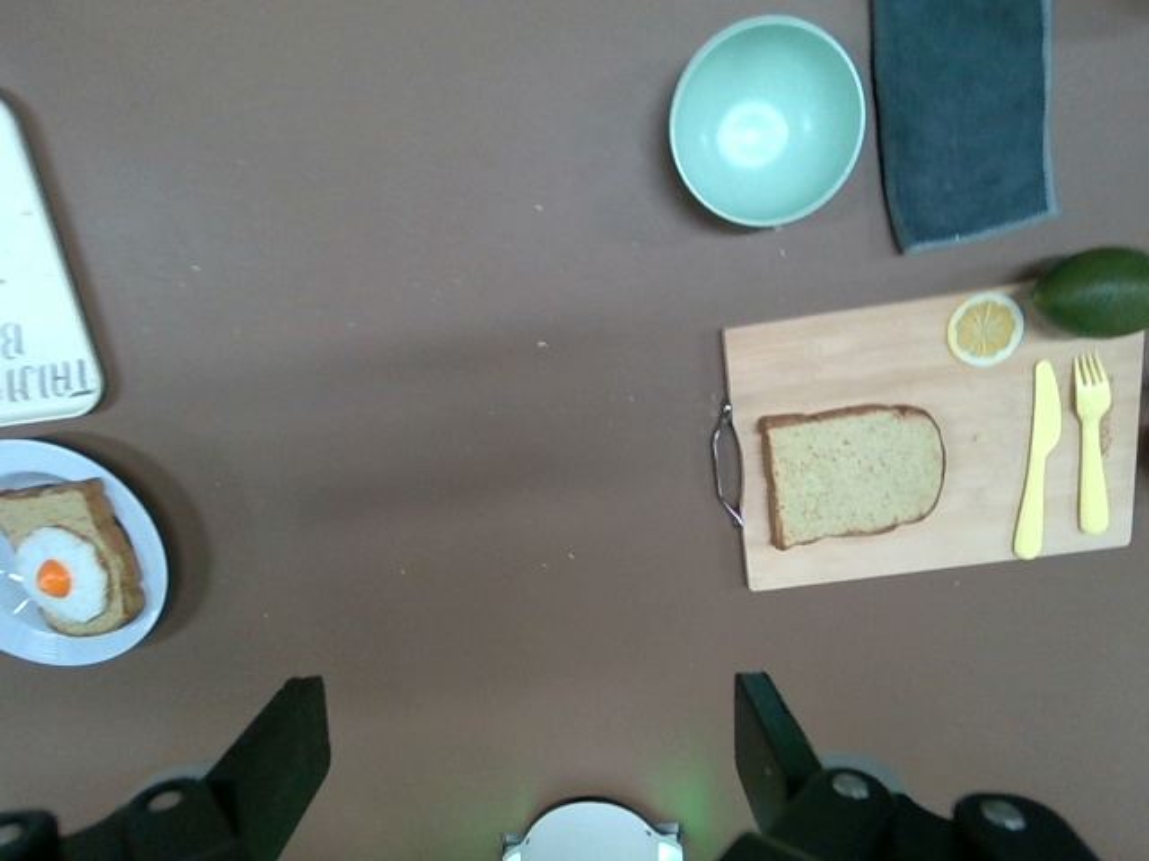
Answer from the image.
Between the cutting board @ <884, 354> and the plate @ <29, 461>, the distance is 0.721 m.
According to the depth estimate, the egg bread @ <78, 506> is 0.577 m from the camera.
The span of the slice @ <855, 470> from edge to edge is 0.149 m.
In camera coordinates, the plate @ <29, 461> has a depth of 0.586 m.
